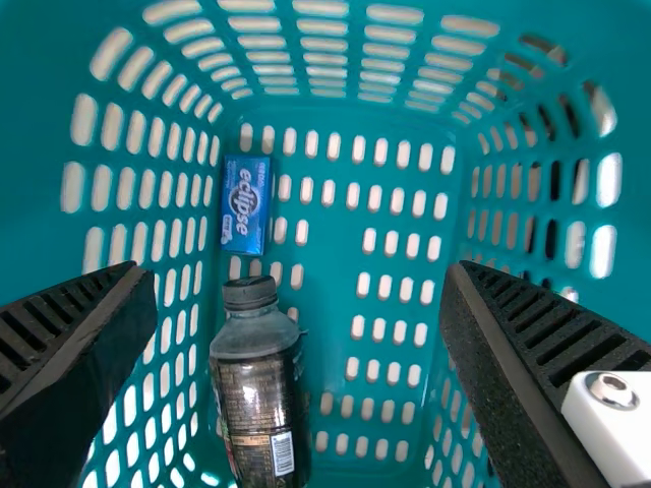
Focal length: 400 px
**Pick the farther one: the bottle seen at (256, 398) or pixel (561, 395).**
bottle seen at (256, 398)

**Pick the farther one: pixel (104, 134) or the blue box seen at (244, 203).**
blue box seen at (244, 203)

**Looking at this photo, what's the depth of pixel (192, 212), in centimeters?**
28.0

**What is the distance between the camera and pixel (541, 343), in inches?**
3.2

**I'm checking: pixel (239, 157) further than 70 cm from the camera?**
No

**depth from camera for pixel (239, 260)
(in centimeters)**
33.5

